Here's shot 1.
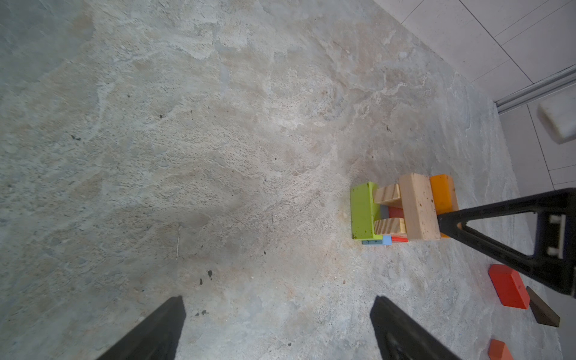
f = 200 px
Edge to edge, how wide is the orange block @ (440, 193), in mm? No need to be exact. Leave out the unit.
21

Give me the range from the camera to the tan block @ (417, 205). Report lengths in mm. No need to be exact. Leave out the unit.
185

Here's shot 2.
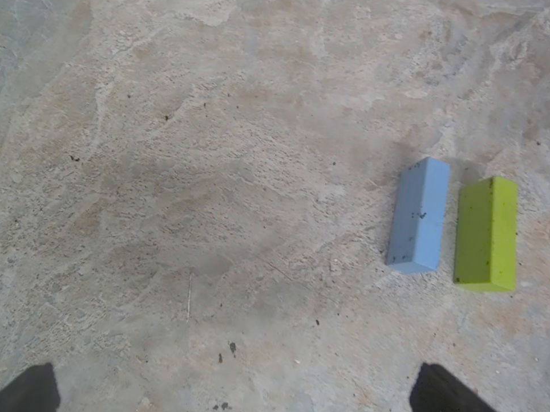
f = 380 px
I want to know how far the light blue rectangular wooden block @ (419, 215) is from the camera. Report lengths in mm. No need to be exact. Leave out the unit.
216

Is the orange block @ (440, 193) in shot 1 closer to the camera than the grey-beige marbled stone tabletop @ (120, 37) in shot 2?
Yes.

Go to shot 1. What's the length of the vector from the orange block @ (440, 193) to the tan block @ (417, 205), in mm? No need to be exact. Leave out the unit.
40

